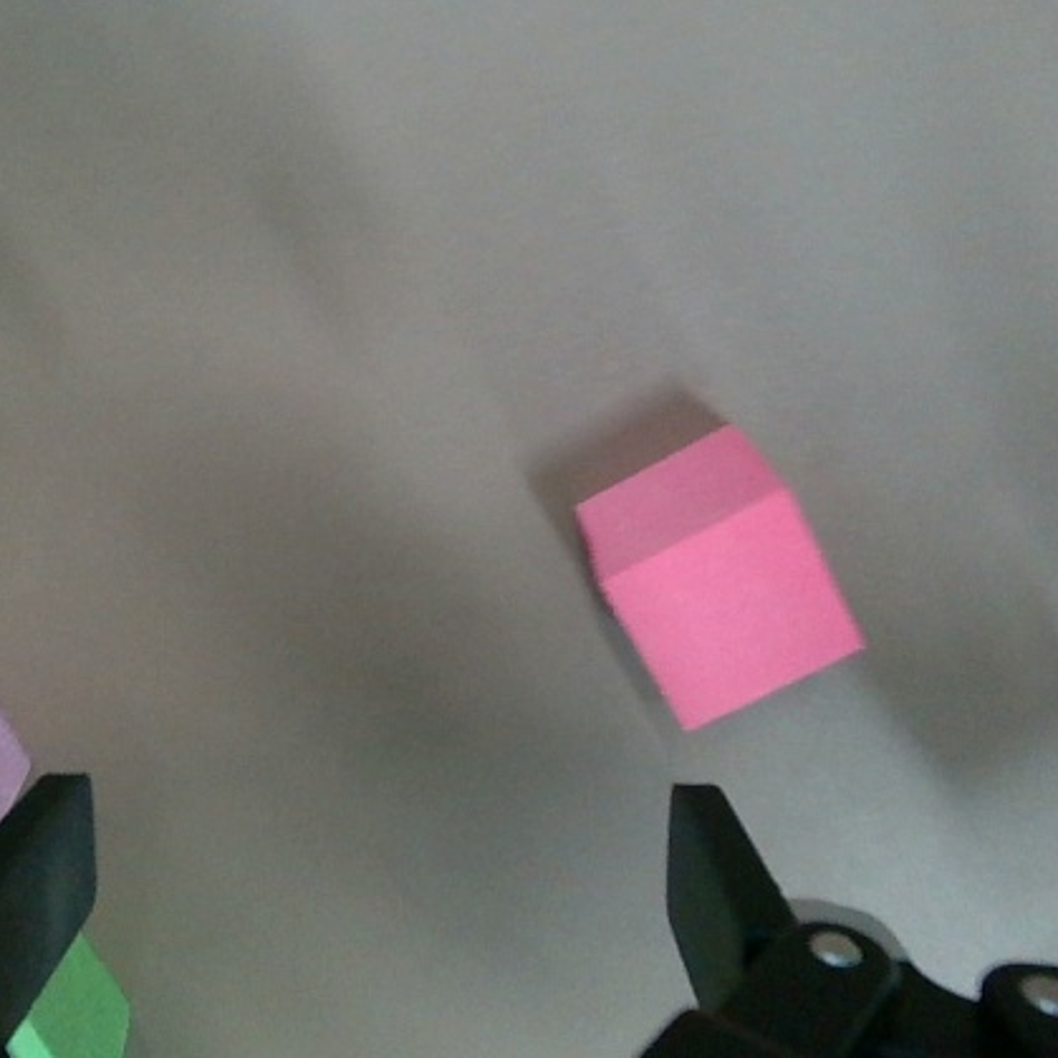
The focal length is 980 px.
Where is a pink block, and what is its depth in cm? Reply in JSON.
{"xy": [715, 576], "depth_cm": 28.1}
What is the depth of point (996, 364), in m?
0.322
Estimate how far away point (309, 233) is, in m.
0.305
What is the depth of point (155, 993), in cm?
40.4
